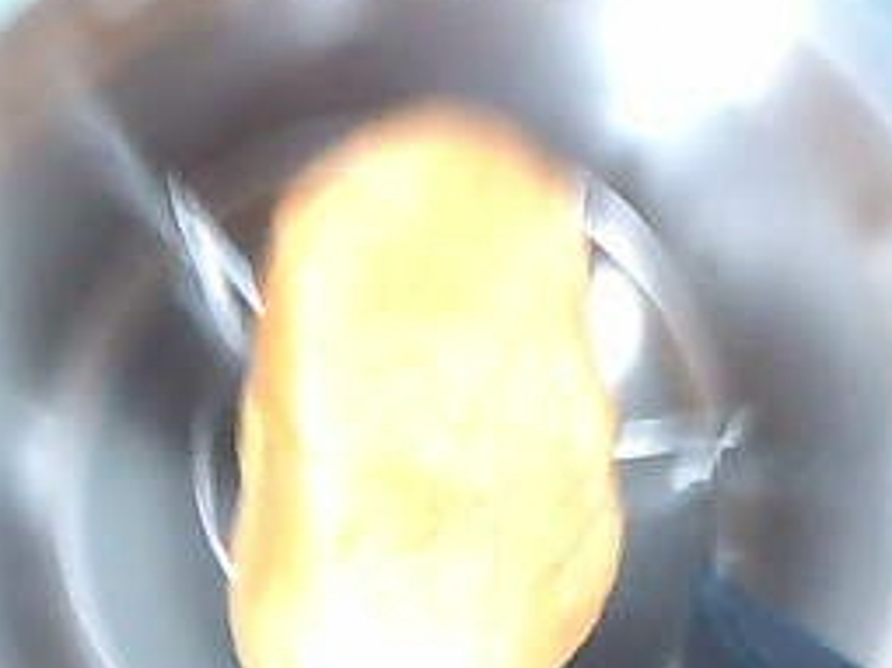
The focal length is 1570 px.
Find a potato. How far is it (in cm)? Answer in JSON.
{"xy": [428, 498], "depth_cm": 19.6}
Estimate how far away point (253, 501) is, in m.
0.204
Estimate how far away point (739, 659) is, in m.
0.104
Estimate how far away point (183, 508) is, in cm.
25.5
